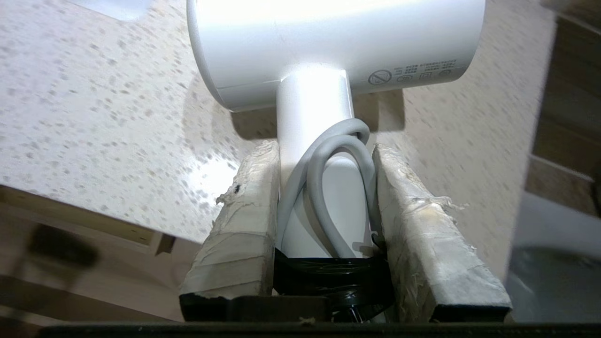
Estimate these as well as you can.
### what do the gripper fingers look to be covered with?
They look wrapped in worn, whitish tape.

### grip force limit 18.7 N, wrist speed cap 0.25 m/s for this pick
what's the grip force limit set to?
18.7 N

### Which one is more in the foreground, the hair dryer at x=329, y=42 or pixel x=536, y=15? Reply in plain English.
Of the hair dryer at x=329, y=42 and pixel x=536, y=15, the one in front from the camera's view is the hair dryer at x=329, y=42.

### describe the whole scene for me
A gripper with two worn, pale-wrapped fingers is positioned around the handle of a white hair dryer, whose grey cord is looped along the handle. Below it is a pale speckled countertop with a bright light reflection. Past the counter's edges, brownish surfaces are visible out of focus.

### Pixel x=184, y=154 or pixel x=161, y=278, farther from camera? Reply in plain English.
Between pixel x=184, y=154 and pixel x=161, y=278, the greater distance from the camera belongs to pixel x=161, y=278.

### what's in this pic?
A white hair dryer with a coiled grey cord sits between two tape-wrapped gripper fingers over a speckled countertop.

